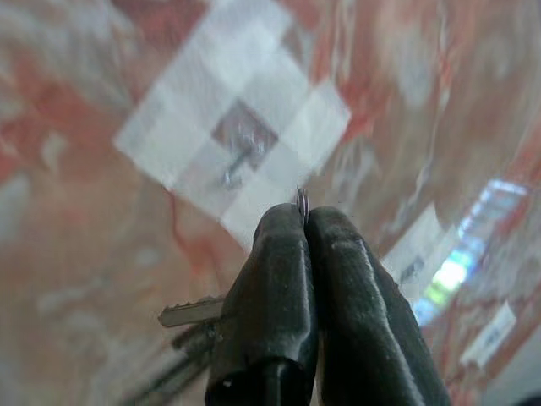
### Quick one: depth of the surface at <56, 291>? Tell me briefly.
Around 6.6 inches.

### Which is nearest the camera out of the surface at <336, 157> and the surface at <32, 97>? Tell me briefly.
It looks like the surface at <32, 97> is nearer.

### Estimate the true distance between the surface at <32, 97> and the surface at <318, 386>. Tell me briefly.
5.9 inches

